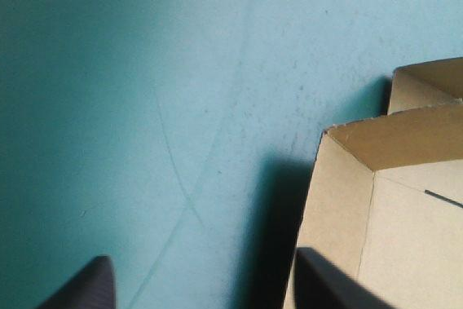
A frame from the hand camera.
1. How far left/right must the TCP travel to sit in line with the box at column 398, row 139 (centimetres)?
Should be 14.7 cm right.
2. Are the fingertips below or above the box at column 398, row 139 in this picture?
In the picture, the fingertips are below the box at column 398, row 139.
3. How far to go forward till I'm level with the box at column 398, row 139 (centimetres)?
18.8 cm in the pointing direction.
